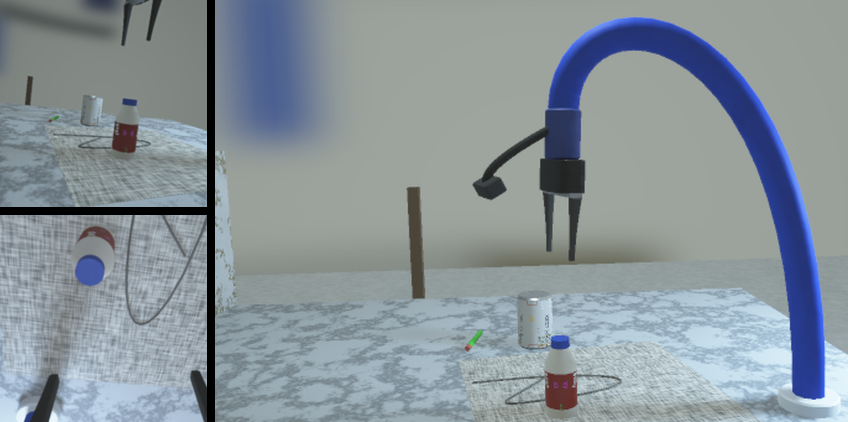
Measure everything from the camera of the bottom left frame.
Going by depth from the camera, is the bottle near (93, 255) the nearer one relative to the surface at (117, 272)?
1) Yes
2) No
1
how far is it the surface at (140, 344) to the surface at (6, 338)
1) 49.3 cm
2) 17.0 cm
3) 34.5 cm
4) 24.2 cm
4
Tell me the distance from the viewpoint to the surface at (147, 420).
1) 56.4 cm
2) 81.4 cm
1
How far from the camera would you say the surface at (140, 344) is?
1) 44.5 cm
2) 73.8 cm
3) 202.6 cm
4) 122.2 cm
1
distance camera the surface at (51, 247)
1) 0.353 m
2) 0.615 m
1
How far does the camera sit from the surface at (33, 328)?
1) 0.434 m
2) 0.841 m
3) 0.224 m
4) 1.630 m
1
